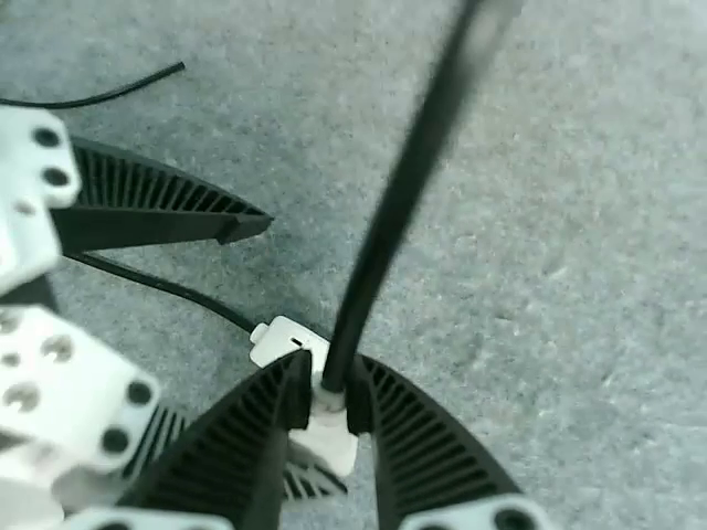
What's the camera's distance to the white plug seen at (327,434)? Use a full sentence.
The white plug seen at (327,434) sits 12.8 cm from the camera.
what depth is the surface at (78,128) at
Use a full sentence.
From the lens, the surface at (78,128) is about 31.6 cm away.
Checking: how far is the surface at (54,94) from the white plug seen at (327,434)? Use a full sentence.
The straight-line distance between the surface at (54,94) and the white plug seen at (327,434) is 31.8 cm.
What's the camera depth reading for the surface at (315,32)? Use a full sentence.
From the viewpoint of this photo, the surface at (315,32) is 34.4 cm away.
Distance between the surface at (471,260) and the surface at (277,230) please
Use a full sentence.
The estimated distance from the surface at (277,230) to the surface at (471,260) is 11.3 cm.
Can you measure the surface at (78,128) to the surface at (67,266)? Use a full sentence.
A string stretched from the surface at (78,128) to the surface at (67,266) would measure 9.4 cm.
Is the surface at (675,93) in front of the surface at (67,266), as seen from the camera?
No
